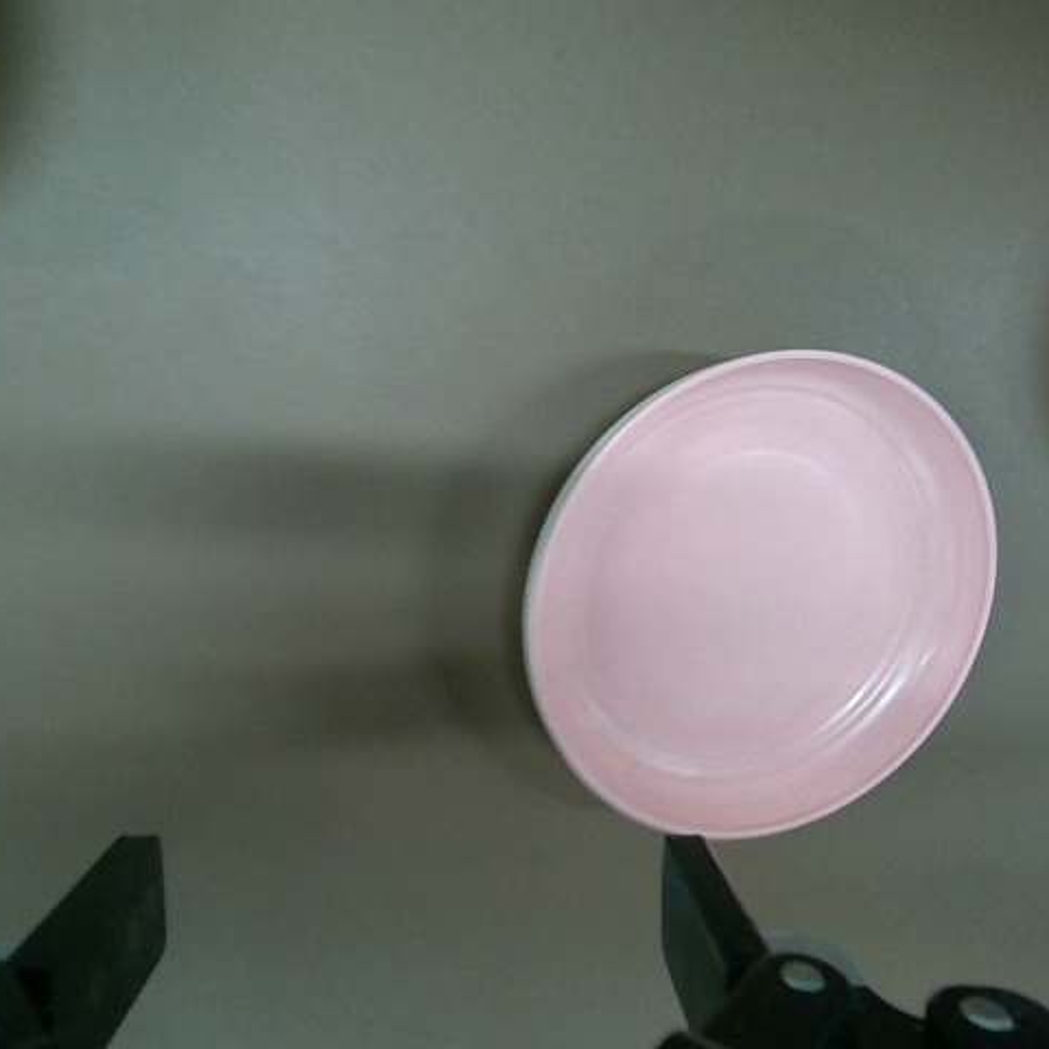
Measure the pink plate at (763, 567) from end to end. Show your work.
Real size: about 19.9 cm
Edges: (579, 773), (942, 410)
Size in the image = sqrt((942 - 579)^2 + (773 - 410)^2) = 513 px
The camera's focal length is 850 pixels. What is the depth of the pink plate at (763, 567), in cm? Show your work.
Depth = focal length * real size / size in the image = 850 * 19.9 / 513 = 33.0 cm
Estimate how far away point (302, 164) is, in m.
0.29
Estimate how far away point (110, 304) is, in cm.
28.8
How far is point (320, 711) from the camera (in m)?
0.33
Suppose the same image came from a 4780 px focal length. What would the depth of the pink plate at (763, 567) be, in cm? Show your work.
Depth = focal length * real size / size in the image = 4780 * 19.9 / 513 = 185.4 cm
